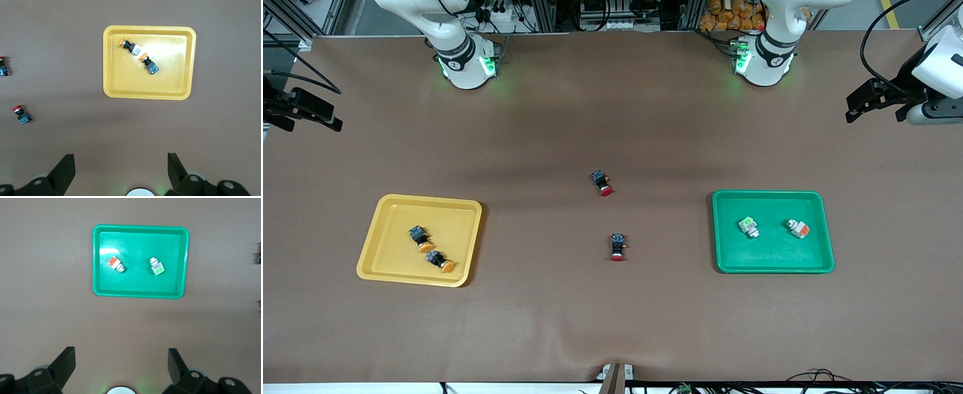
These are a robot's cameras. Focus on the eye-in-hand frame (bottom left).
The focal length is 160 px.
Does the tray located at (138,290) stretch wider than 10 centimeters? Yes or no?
yes

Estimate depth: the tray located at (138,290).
Roughly 24.0 inches.

